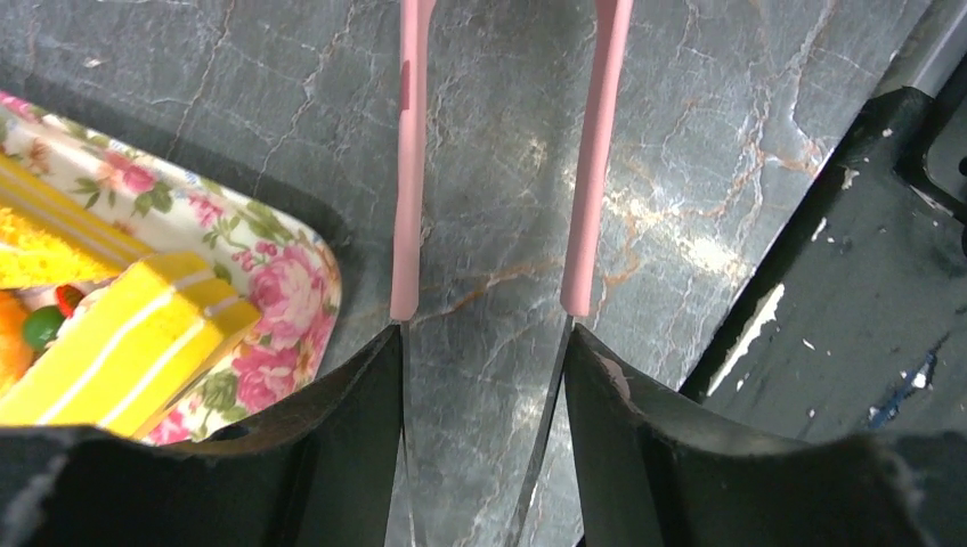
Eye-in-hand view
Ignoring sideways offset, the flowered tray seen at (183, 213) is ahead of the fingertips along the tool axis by 37 mm.
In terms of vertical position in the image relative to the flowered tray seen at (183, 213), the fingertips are further down.
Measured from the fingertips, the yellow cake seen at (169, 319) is 89 mm away.
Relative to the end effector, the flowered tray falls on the left.
